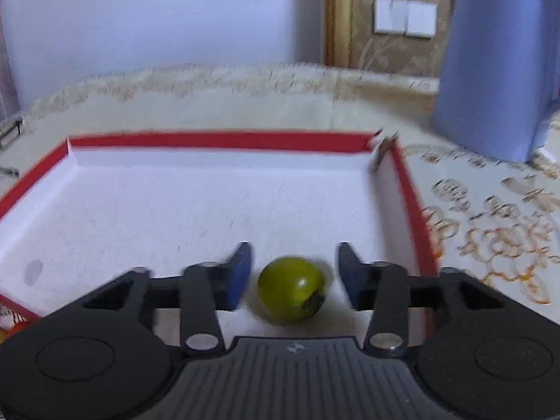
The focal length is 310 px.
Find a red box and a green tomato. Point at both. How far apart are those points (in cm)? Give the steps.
Red box: pixel (224, 140), depth ~ 25.9 cm
Green tomato: pixel (291, 288), depth ~ 13.4 cm
Offset in the image plane ~ 9.9 cm
Depth offset = 25.9 - 13.4 = 12.5 cm
Total distance = sqrt(offset in the image plane**2 + depth offset**2) = sqrt(9.9**2 + 12.5**2) = 15.9 cm
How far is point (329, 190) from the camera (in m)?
0.24
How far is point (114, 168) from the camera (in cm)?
27.3
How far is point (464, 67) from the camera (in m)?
0.28
